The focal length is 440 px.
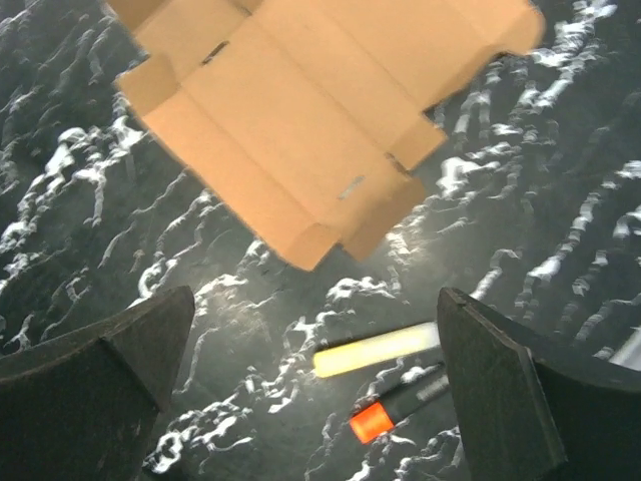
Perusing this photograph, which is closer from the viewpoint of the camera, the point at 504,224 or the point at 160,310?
the point at 160,310

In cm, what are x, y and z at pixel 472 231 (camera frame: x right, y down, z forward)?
(14.4, -0.8, 40.7)

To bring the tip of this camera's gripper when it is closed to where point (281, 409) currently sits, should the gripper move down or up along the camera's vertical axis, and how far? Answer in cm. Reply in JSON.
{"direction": "down", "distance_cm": 14.3}

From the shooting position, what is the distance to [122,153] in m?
0.410

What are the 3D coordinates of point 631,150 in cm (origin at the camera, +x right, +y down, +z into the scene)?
(29.7, -8.6, 40.2)

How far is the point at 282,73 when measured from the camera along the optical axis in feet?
1.328

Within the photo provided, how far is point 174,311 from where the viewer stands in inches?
5.34

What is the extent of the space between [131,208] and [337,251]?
19.7 centimetres

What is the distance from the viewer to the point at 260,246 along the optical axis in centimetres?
41.1

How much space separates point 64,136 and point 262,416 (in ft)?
1.059

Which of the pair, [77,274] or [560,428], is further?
[77,274]

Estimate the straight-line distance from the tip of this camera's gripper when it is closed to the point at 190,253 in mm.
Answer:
289

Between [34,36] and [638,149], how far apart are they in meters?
0.577

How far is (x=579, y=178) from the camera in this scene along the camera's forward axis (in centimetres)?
40.4

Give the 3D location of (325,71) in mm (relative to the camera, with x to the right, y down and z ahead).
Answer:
(4, -156, 403)

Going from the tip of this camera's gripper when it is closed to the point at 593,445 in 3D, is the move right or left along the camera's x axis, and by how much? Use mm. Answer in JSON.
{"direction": "right", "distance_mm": 42}

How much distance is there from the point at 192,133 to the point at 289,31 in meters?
0.130

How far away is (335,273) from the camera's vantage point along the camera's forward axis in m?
0.411

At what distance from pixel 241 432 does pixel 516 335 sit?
381 mm

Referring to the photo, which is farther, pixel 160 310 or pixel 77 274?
pixel 77 274

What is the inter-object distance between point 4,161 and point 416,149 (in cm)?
38.1

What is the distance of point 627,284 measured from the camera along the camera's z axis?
0.406m

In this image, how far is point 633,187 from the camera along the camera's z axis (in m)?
0.403

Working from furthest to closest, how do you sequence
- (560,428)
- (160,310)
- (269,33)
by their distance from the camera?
1. (269,33)
2. (160,310)
3. (560,428)

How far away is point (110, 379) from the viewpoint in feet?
0.314

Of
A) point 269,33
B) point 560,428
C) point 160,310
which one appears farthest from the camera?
point 269,33

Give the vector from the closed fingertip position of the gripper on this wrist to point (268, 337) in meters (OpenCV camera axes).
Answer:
(-0.046, 0.073, 0.265)
